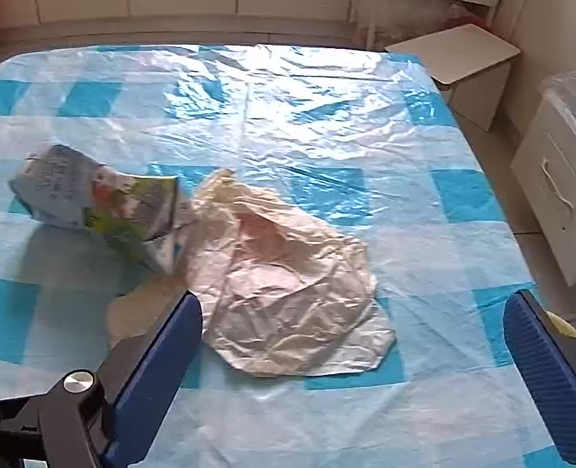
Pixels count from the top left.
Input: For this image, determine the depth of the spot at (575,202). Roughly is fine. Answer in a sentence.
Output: The camera depth at the spot at (575,202) is 63 centimeters.
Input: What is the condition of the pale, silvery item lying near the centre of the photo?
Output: Crumpled and wrinkled.
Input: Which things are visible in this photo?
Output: The photo shows a crumpled pale wrapper, a colourful printed packet, a blue and white checked table covering, dark blue gripper fingers, and a piece of cardboard in the background.
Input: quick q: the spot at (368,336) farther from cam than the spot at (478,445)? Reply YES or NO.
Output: YES
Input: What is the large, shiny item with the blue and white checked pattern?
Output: It is a plastic table covering.
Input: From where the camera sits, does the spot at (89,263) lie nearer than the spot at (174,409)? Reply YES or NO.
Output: NO
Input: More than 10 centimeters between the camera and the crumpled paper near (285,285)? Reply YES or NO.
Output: YES
